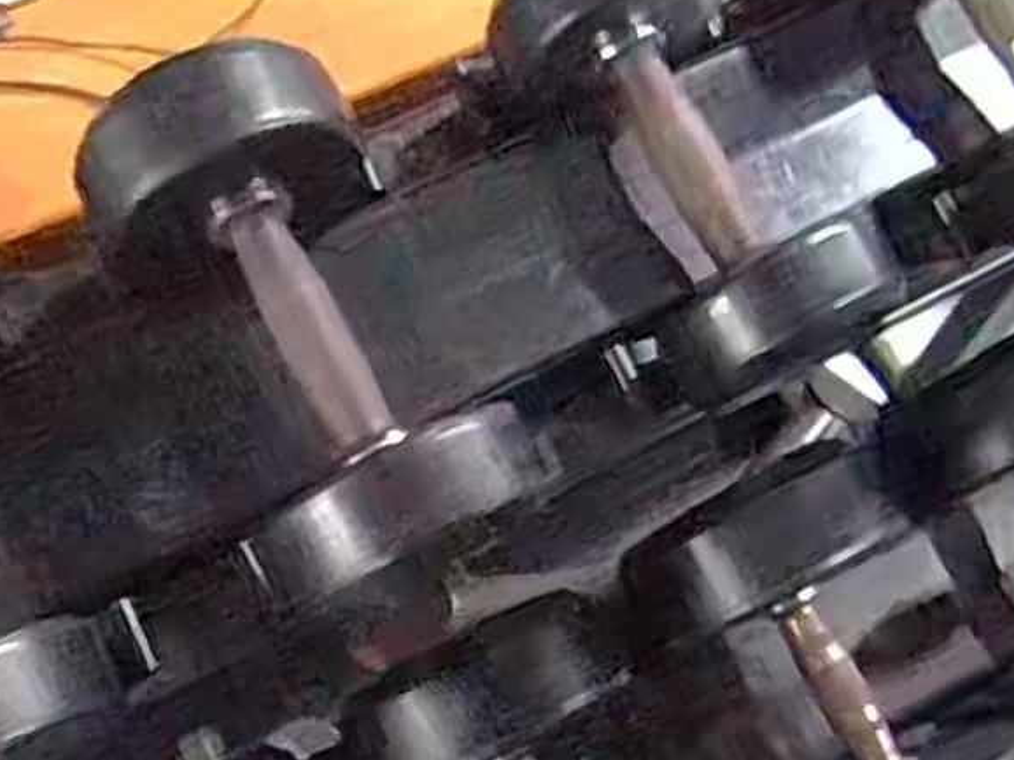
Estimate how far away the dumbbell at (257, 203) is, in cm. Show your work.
Edge pixels: (207, 43), (440, 531)
Physical size ≈ 25.0 cm
Size in pixels = √((440 − 207)² + (531 − 43)²) = 541 px
Focal length ≈ 1220 px
Depth = focal length × physical size / size in pixels = 1220 × 25.0 / 541 = 56.4 cm
